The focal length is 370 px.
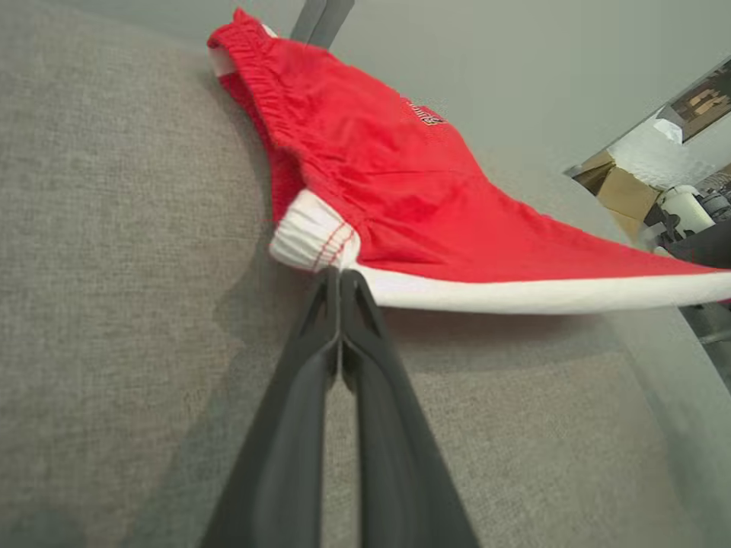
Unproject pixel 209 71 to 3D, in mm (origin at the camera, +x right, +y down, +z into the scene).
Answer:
(-85, -111, 190)

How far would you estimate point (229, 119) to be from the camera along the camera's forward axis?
7.05 inches

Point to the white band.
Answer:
(548, 295)

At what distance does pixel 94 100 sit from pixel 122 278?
0.09 m

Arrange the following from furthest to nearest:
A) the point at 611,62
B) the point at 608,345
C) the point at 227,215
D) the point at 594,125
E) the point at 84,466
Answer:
the point at 594,125 > the point at 611,62 > the point at 608,345 > the point at 227,215 > the point at 84,466

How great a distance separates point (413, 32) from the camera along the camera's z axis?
1.653 feet

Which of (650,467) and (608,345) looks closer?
(650,467)

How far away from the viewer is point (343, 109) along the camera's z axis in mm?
192

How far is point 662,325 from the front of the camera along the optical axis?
39.9cm

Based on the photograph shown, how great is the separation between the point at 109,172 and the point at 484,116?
0.71 metres

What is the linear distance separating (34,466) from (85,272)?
0.05m

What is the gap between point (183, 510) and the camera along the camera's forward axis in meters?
0.10

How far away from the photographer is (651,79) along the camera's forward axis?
2.529ft

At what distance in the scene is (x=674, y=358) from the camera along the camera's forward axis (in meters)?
0.37

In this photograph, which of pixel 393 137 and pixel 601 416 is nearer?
pixel 393 137

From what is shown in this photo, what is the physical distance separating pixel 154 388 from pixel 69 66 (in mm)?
143

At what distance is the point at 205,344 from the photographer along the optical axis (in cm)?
11.8

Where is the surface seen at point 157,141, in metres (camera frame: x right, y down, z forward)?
(-0.088, -0.056, 0.146)
